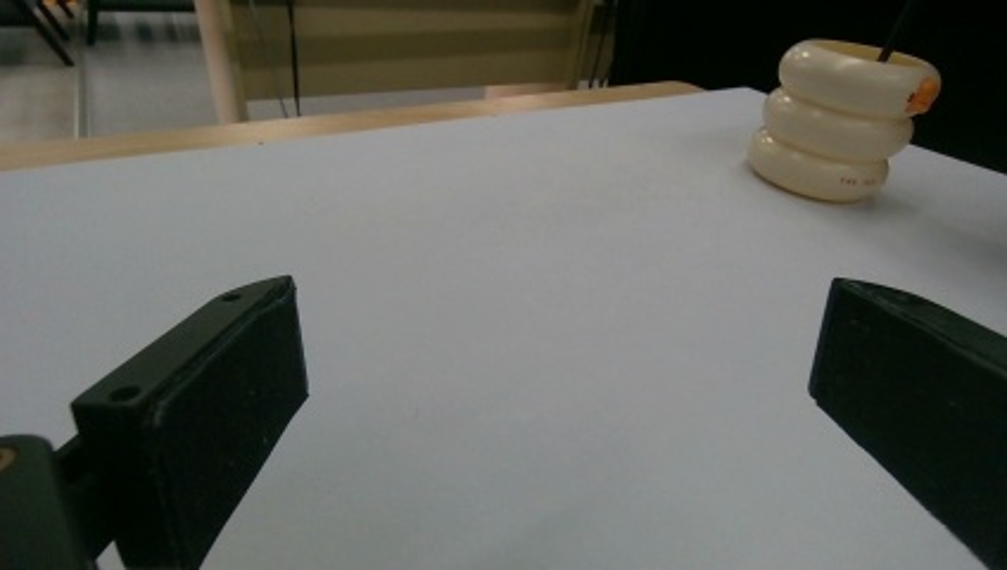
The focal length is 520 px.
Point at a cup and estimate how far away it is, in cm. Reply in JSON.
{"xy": [841, 110], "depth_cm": 35.7}
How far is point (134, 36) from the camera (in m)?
2.929
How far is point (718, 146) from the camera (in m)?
0.468
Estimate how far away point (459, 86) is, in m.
1.727
